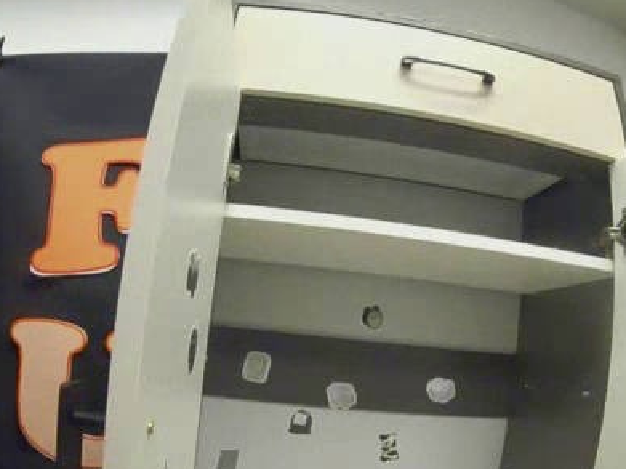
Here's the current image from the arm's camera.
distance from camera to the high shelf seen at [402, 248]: 0.571 meters
